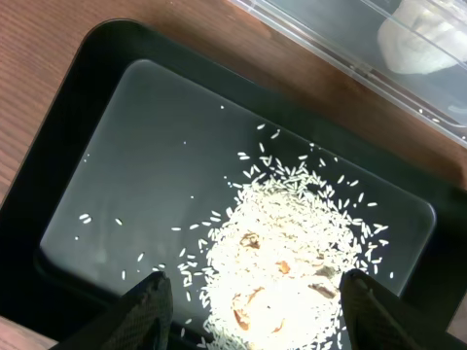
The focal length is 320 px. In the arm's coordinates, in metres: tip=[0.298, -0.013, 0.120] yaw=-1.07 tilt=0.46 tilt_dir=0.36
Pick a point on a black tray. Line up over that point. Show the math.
Black tray: at (49, 286)
Going straight down, the gripper lands at: (239, 223)
Offset right in the image ≈ -0.129 m
Offset up in the image ≈ -0.044 m
Image right, in the arm's axes = (cos(yaw), sin(yaw)) = (cos(-1.07), sin(-1.07)) = (0.480, -0.877)
Image up, in the arm's axes = (-sin(yaw), cos(yaw)) = (0.877, 0.480)
Move = offset right × image right + offset up × image up = -0.129 × (0.480, -0.877) + (-0.044) × (0.877, 0.480) = (-0.101, 0.092) m
New position = tip + move = (0.298, -0.013) + (-0.101, 0.092) = (0.197, 0.079) m
Length of the move = √((-0.101)² + 0.092²) = 0.137 m
Already lined up (within 0.02 m)? 0.137 ≥ 0.02, so no
